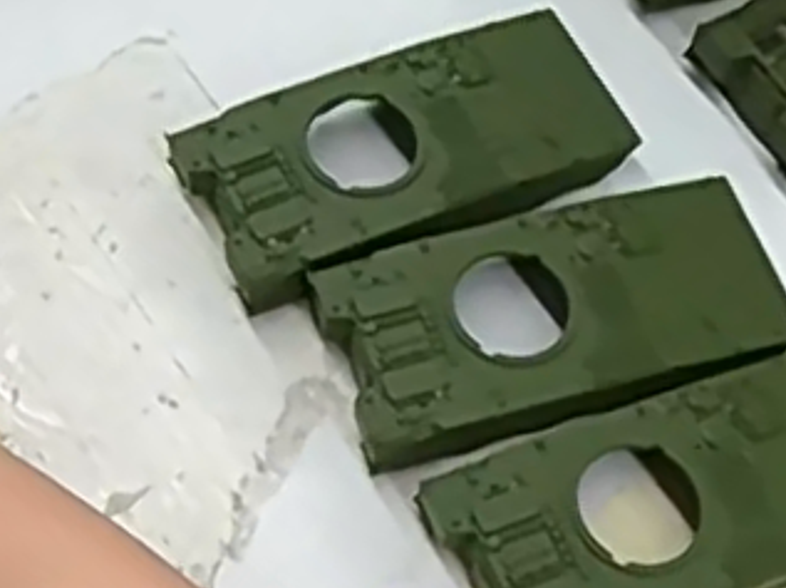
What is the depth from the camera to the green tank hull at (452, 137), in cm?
33.2
